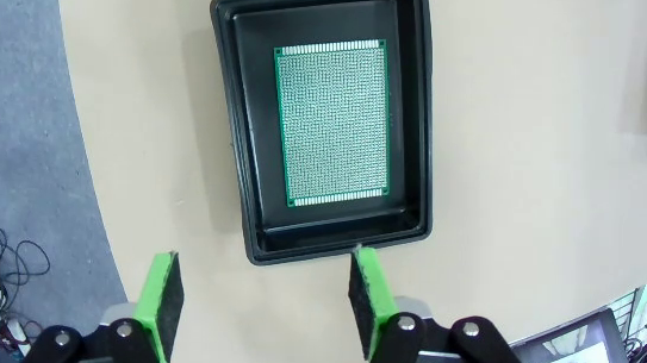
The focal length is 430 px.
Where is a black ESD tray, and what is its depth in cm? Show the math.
Pixel: (259, 19)
Edge pixels: (231, 130), (430, 101)
Size in the image = √((430 - 231)² + (130 - 101)²) = 201 px
Physical size ≈ 13.3 cm
Distance from the camera = focal length × physical size / size in the image = 430 × 13.3 / 201 = 28.5 cm
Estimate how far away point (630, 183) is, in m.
0.340
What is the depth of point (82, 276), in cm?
132.0
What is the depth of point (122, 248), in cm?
32.9
